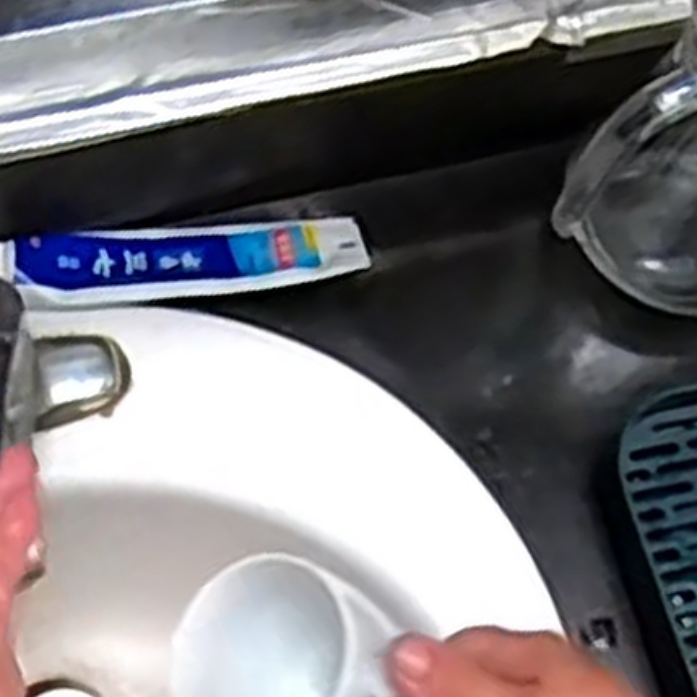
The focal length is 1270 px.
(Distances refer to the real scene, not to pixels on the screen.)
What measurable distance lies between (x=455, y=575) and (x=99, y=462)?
0.588 ft

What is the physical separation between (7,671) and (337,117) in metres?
0.37

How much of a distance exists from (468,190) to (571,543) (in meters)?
0.28

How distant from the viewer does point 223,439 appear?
0.64 metres

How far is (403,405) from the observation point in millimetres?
654

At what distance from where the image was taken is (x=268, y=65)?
622mm

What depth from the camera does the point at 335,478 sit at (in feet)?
2.09

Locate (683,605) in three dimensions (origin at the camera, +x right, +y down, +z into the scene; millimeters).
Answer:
(156, 119, 620)

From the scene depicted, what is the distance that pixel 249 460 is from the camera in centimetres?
63.8

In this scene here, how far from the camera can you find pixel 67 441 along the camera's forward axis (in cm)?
62.0

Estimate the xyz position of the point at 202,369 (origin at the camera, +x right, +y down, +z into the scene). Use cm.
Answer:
(-7.5, 1.0, 64.9)

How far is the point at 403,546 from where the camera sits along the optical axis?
2.033 ft

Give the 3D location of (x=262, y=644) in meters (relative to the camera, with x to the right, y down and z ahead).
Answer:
(-0.037, 0.125, 0.552)

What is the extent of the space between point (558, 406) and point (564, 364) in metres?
0.03

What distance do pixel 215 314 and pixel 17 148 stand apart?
0.14m

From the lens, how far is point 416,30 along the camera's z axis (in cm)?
62.3

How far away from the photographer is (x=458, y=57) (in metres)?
0.63
